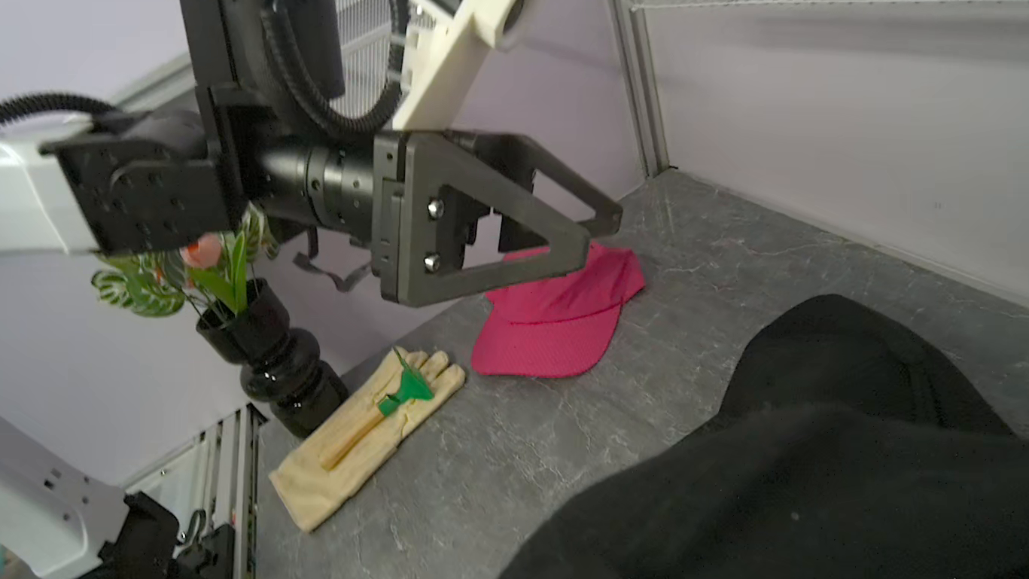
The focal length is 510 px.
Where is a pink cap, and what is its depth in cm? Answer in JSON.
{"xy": [549, 327], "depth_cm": 58.5}
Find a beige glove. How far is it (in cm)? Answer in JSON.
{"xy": [314, 490], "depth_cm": 58.3}
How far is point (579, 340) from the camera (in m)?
0.565
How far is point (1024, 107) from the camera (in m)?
0.365
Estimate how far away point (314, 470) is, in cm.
60.3
